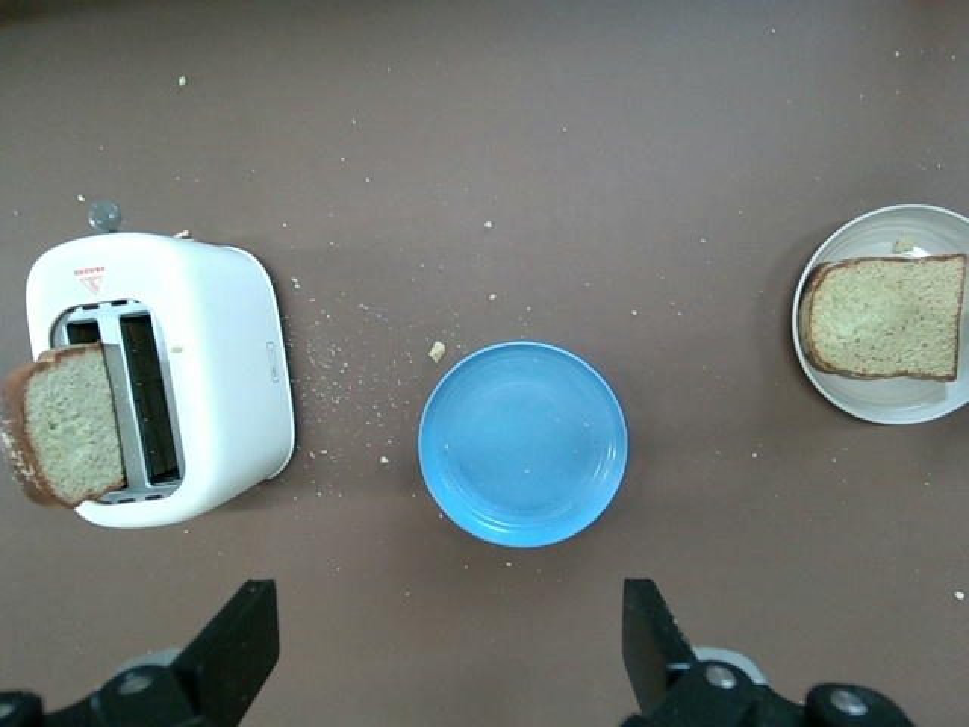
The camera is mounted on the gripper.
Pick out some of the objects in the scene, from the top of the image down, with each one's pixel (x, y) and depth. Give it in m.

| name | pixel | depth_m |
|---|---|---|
| white plate | [910, 230] | 0.532 |
| bread slice | [860, 317] | 0.528 |
| white toaster | [188, 330] | 0.424 |
| bread slice | [59, 436] | 0.384 |
| blue plate | [523, 444] | 0.573 |

